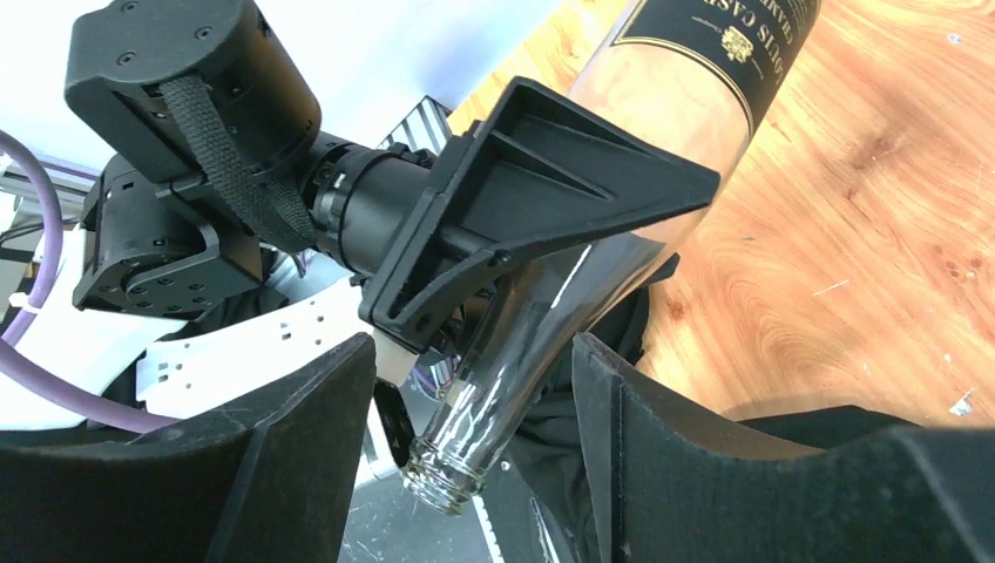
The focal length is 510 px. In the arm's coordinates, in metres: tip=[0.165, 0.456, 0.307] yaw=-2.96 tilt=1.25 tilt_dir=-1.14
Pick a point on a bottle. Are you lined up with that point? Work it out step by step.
Bottle: pixel (685, 70)
Spot straight below the gripper: (715, 399)
Error right in the image ≈ 0.057 m (as if seen from straight overhead; perspective puts the point's pixel left of the landing spot)
Error up in the image ≈ 0.110 m
Image right, in the arm's axes = (cos(yaw), sin(yaw)) = (cos(-2.96), sin(-2.96)) = (-0.984, -0.181)
Image up, in the arm's axes = (-sin(yaw), cos(yaw)) = (0.181, -0.984)
Move = error right × image right + error up × image up = 0.057 × (-0.984, -0.181) + 0.110 × (0.181, -0.984) = (-0.036, -0.119) m
New position = tip + move = (0.165, 0.456) + (-0.036, -0.119) = (0.129, 0.337) m
Distance to move = √((-0.036)² + (-0.119)²) = 0.124 m
Lined up (within 0.02 m)? 0.124 ≥ 0.02, so no
